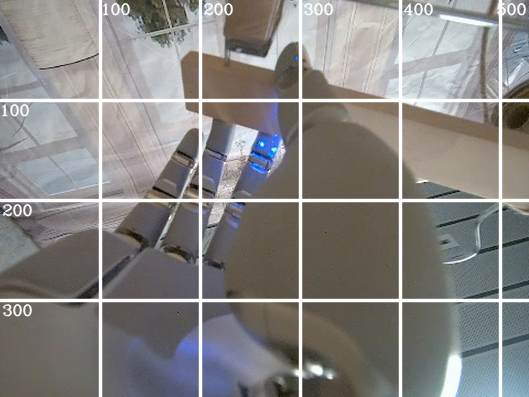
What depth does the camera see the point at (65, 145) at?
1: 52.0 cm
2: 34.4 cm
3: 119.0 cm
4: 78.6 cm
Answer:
1: 52.0 cm
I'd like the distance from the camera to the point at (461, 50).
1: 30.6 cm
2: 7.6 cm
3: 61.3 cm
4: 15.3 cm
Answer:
3: 61.3 cm
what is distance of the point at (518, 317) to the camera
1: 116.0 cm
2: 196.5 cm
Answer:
1: 116.0 cm
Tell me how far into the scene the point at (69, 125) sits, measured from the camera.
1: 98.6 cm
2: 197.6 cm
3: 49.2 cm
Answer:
3: 49.2 cm
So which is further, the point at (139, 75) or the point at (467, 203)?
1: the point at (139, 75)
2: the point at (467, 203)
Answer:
2: the point at (467, 203)
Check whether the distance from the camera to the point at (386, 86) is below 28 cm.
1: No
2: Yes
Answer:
1: No
